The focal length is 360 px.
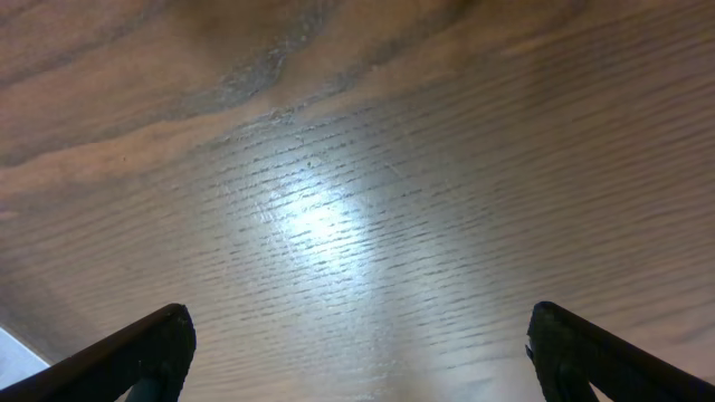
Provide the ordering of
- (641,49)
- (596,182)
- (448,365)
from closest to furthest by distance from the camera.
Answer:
(641,49), (596,182), (448,365)

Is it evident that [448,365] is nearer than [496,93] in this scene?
No

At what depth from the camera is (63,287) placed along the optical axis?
0.19m

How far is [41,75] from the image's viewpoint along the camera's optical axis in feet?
0.44

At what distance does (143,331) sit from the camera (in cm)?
8.1

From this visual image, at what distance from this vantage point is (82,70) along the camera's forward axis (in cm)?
13.3

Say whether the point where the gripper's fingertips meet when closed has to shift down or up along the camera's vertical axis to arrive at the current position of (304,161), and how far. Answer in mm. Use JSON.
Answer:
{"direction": "up", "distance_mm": 50}

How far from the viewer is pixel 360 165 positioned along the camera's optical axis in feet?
0.49

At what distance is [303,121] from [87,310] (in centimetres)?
16.5

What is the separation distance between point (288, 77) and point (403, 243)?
8.7 centimetres

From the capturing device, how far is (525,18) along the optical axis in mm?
120

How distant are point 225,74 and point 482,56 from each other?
0.303 feet

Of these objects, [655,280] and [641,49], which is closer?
[641,49]

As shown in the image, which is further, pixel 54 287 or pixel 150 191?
pixel 54 287

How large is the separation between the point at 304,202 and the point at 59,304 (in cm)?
15.2

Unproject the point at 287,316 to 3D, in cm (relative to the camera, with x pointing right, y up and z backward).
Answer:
(-3.5, -6.2, -19.2)

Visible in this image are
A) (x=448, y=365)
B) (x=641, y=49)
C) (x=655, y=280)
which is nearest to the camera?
(x=641, y=49)

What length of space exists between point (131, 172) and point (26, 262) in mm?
86

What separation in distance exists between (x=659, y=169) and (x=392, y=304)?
0.424 feet

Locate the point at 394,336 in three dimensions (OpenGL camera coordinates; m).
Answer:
(0.022, -0.075, -0.198)

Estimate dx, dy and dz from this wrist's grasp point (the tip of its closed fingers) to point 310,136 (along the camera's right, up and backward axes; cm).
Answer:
(-1.7, 6.0, -4.8)

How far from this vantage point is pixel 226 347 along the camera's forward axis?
8.14 inches

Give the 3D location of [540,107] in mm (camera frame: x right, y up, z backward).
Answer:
(69, 34, -134)

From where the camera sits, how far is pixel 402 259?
0.562 ft

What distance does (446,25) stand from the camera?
0.399ft

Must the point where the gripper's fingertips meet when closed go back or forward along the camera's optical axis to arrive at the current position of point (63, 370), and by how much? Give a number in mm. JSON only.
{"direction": "back", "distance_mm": 31}

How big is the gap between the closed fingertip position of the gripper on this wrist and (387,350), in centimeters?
12.1
